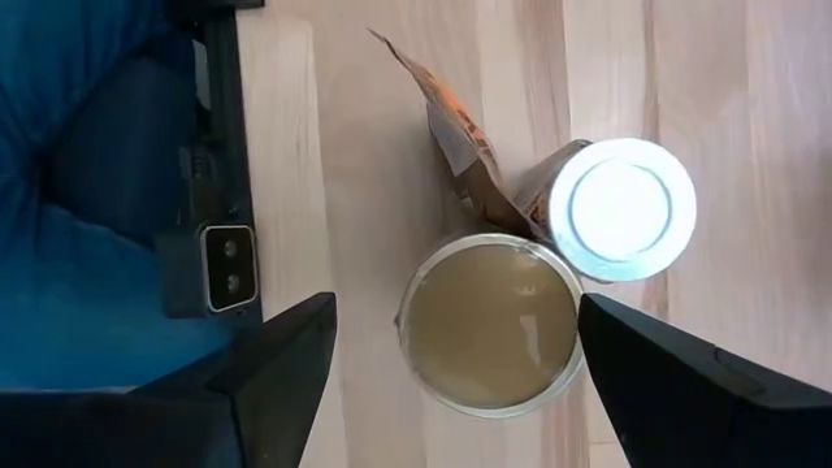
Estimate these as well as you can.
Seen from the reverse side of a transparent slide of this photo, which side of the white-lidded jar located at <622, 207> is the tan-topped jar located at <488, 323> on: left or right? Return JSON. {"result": "right"}
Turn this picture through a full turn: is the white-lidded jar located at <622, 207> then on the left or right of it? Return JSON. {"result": "right"}
